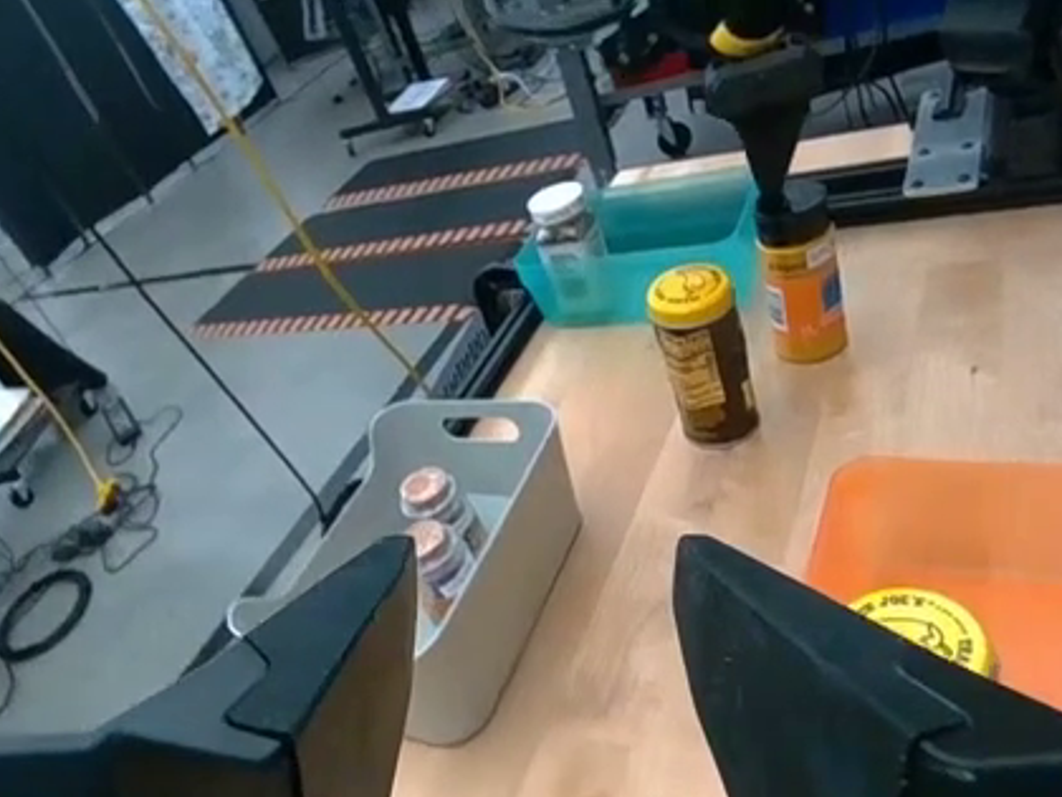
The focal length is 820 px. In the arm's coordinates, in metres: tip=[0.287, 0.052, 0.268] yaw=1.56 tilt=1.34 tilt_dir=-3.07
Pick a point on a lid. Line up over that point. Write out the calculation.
Lid: at (926, 618)
Going straight down, the gripper lands: below the image
Gap right in the image ≈ 0.089 m
Gap up in the image ≈ 0.107 m
Image right, in the arm's axes = (cos(yaw), sin(yaw)) = (cos(1.56), sin(1.56)) = (0.011, 1.000)
Image up, in the arm's axes = (-sin(yaw), cos(yaw)) = (-1.000, 0.011)
Move = gap right × image right + gap up × image up = 0.089 × (0.011, 1.000) + 0.107 × (-1.000, 0.011) = (-0.106, 0.090) m
Target = tip + move = (0.287, 0.052) + (-0.106, 0.090) = (0.181, 0.142) m
Distance to move = √((-0.106)² + 0.090²) = 0.139 m
Lined up before moving (within 0.02 m)? 0.139 ≥ 0.02, so no
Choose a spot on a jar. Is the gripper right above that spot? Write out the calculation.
Jar: at (696, 327)
Going straight down, the gripper lands: below the image
Gap right in the image ≈ 0.067 m
Gap up in the image ≈ 0.347 m
Image right, in the arm's axes = (cos(yaw), sin(yaw)) = (cos(1.56), sin(1.56)) = (0.011, 1.000)
Image up, in the arm's axes = (-sin(yaw), cos(yaw)) = (-1.000, 0.011)
Move = gap right × image right + gap up × image up = 0.067 × (0.011, 1.000) + 0.347 × (-1.000, 0.011) = (-0.346, 0.071) m
Target = tip + move = (0.287, 0.052) + (-0.346, 0.071) = (-0.059, 0.123) m
Distance to move = √((-0.346)² + 0.071²) = 0.353 m
Lined up (within 0.02 m)? 0.353 ≥ 0.02, so no
